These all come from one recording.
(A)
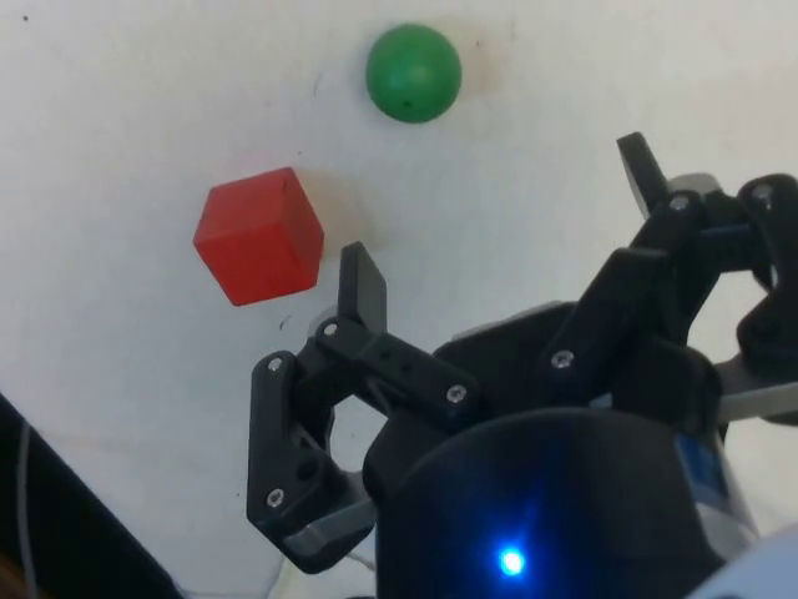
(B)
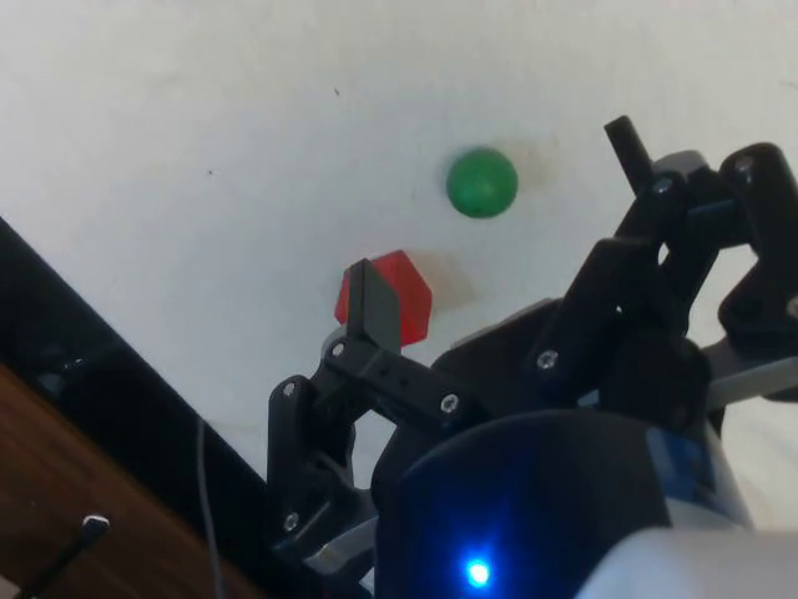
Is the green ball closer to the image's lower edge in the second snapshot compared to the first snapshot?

yes

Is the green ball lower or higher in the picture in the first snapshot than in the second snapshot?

higher

